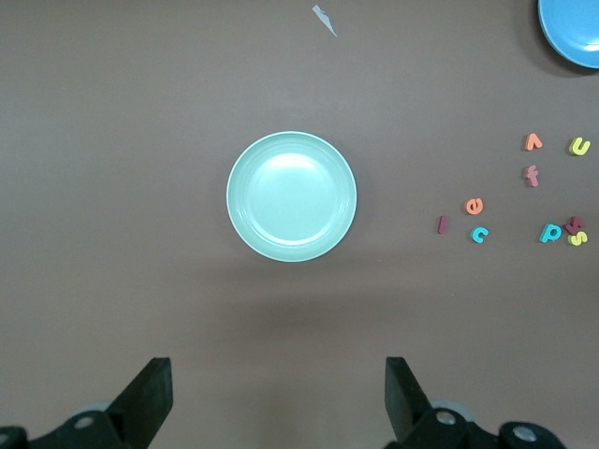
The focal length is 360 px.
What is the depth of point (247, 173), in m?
0.56
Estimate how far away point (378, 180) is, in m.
0.57
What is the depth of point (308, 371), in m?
0.61
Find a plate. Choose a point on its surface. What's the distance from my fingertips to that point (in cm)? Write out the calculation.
Where the fingertips would meet: pixel (279, 365), depth ≈ 16.4 cm
Plate: pixel (292, 196), depth ≈ 56.5 cm
Ahead = object depth - fingertip depth = 56.5 - 16.4 = 40.1 cm
Right of the fingertips ≈ -0.5 cm
Down from the fingertips ≈ -11.2 cm
Straight-line distance = sqrt(ahead^2 + right^2 + down^2) = sqrt(40.1^2 + (-0.5)^2 + (-11.2)^2) = 41.6 cm
